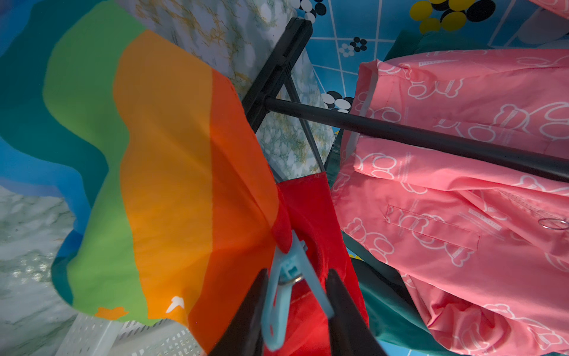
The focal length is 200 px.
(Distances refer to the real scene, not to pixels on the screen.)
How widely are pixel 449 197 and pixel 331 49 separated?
1.270 ft

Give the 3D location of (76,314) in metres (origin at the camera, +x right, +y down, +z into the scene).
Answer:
(-0.244, 0.154, 0.224)

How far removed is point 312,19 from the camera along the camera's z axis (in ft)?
1.373

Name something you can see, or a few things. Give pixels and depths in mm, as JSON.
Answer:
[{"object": "pale green clothespin", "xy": [272, 309], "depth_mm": 77}]

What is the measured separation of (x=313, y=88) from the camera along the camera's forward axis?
1.918 ft

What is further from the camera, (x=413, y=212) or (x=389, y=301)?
(x=389, y=301)

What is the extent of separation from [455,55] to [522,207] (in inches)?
7.16

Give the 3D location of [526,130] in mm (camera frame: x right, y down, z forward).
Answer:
(252, -37, 215)

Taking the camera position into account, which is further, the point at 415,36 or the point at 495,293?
the point at 415,36

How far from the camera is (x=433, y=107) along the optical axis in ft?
0.848

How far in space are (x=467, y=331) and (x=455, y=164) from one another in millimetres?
204

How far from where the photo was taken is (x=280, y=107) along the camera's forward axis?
0.343m

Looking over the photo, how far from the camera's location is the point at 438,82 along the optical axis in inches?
9.93

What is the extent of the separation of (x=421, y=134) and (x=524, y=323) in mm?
238

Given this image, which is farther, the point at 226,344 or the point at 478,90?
the point at 478,90

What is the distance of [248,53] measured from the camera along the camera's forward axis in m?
0.335

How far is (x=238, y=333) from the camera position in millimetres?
60

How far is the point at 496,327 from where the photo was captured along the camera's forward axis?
237 mm
